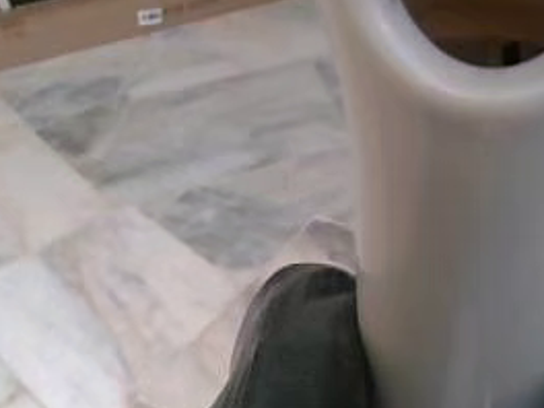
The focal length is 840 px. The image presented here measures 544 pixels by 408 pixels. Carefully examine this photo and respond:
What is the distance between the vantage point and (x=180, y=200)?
133.2cm

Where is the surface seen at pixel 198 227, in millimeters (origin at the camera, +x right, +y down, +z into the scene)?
(-104, 37, 1277)

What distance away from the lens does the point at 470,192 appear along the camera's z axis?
6.3 centimetres

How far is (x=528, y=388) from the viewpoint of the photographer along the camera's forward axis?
0.075m

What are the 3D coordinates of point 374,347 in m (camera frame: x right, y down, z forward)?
(0.010, 0.013, 0.077)

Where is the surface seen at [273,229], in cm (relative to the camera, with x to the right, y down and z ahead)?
(0.5, 4.0, 126.1)

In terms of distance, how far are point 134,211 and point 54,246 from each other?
0.418 ft

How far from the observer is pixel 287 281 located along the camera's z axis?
92mm

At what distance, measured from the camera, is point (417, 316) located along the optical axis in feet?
0.233

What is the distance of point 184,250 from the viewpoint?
1.241 metres

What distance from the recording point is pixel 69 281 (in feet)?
3.965

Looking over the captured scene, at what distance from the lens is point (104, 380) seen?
1063 mm

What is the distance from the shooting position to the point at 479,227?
0.064 metres
